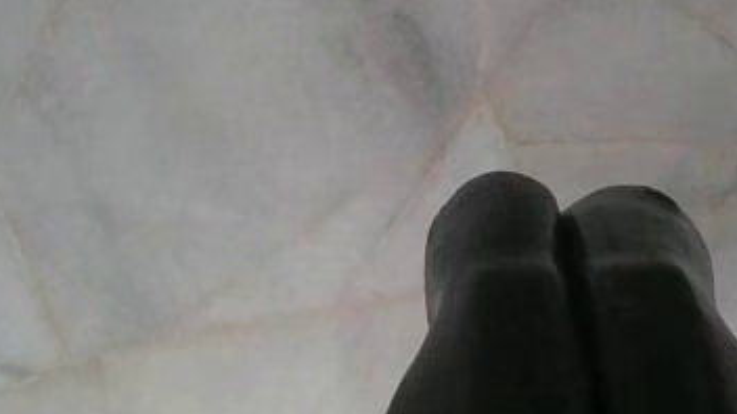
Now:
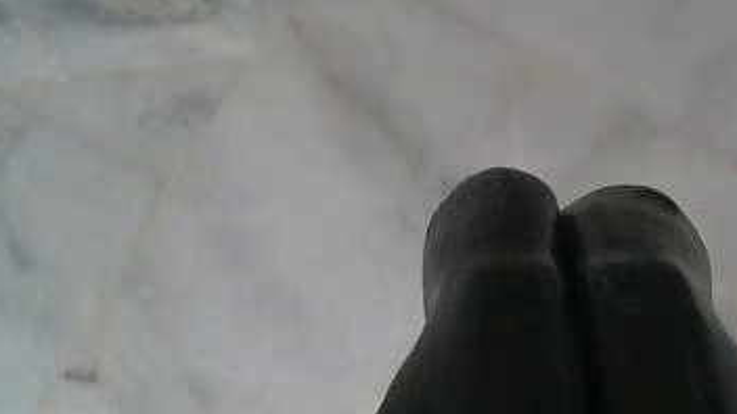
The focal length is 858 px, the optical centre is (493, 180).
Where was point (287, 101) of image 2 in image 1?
out of view
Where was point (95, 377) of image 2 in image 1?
out of view
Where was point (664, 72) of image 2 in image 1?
out of view
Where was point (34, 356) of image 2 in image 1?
out of view
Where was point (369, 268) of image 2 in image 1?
[305, 100]
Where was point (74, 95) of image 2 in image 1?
out of view
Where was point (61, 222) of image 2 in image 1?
out of view
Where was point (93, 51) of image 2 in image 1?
out of view
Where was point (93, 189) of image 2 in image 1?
out of view
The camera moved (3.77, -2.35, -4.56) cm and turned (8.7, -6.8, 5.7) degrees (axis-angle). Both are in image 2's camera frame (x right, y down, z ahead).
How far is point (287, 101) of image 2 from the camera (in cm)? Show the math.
Match in image 1: out of view, so can't triangulate
Estimated depth ≈ 72.9 cm
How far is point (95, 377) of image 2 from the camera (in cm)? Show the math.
Match in image 1: out of view, so can't triangulate
Estimated depth ≈ 72.8 cm
